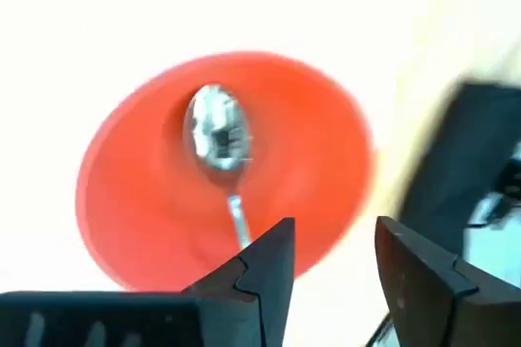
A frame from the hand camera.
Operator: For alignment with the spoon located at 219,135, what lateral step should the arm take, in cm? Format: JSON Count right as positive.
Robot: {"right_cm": -6.0}
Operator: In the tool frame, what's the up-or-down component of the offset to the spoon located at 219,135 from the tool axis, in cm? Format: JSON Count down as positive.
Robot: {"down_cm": -1.7}
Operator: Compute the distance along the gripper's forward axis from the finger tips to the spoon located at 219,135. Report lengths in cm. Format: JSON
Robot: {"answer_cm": 7.7}
